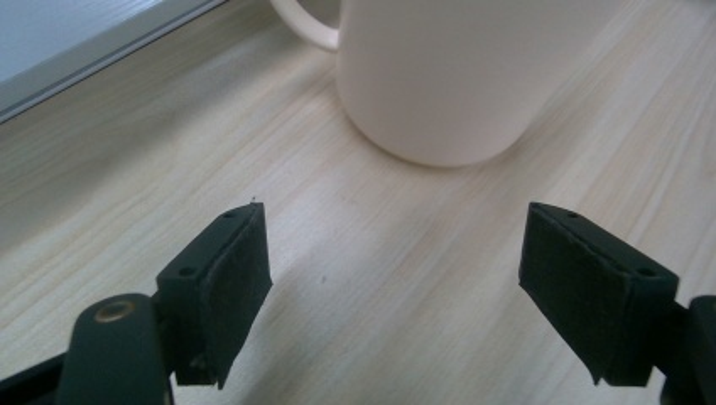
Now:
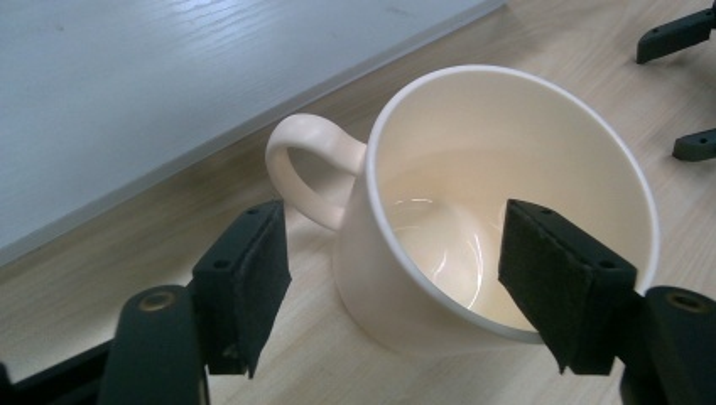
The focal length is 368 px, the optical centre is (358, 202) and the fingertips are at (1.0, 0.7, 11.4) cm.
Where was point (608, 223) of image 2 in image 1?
out of view
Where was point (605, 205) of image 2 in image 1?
out of view
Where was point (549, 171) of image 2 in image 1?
out of view
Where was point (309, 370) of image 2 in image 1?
[330, 201]
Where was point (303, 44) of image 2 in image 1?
out of view
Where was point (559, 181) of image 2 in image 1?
out of view
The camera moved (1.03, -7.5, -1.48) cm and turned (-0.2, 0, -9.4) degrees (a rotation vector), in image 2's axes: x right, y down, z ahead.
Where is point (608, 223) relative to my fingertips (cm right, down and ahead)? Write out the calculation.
Same point in image 1: out of view, so can't triangulate
Estimated depth ≈ 11.7 cm
Right of the camera ≈ 8.1 cm
Down from the camera ≈ 0.7 cm
Offset = (right, down, depth) - fingertips = (8.1, 0.7, 11.7) - (1.0, 0.7, 11.4) = (7.1, 0.0, 0.3) cm
Would the fingertips close on that exact spot? no
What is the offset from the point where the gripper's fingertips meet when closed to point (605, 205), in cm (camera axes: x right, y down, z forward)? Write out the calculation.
Same point in image 1: out of view, so can't triangulate
Estimated depth ≈ 12.1 cm
Right of the camera = (x - centre x) × depth / focal length = (605 - 358) × 12.1 / 368 = 8.1 cm
Down from the camera = (y - centre y) × depth / focal length = (205 - 202) × 12.1 / 368 = 0.1 cm
Offset = (right, down, depth) - fingertips = (8.1, 0.1, 12.1) - (1.0, 0.7, 11.4) = (7.1, -0.6, 0.7) cm
Would the fingertips close on that exact spot? no
